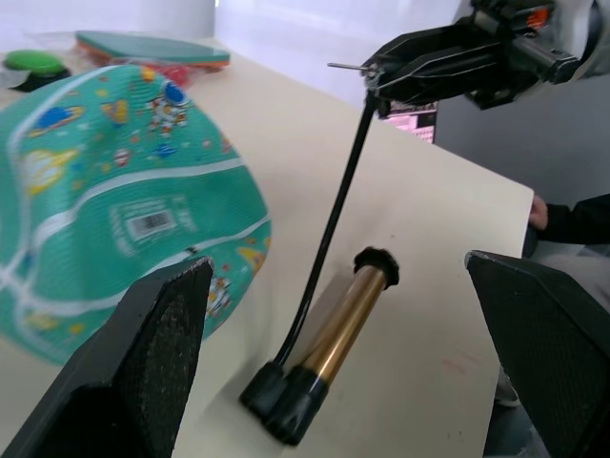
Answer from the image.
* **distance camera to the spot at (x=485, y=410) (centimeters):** 26.9
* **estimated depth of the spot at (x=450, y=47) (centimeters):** 20.5
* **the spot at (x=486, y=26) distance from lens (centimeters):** 19.9
